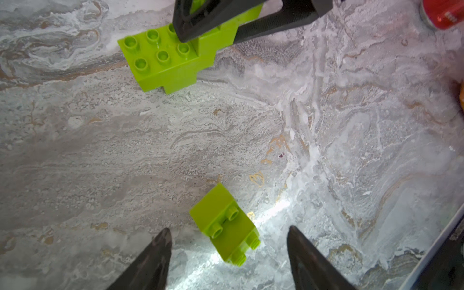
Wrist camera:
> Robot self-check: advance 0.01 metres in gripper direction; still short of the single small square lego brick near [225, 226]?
Yep
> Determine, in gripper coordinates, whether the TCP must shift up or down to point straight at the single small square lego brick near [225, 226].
Down
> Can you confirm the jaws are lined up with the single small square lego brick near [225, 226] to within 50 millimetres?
Yep
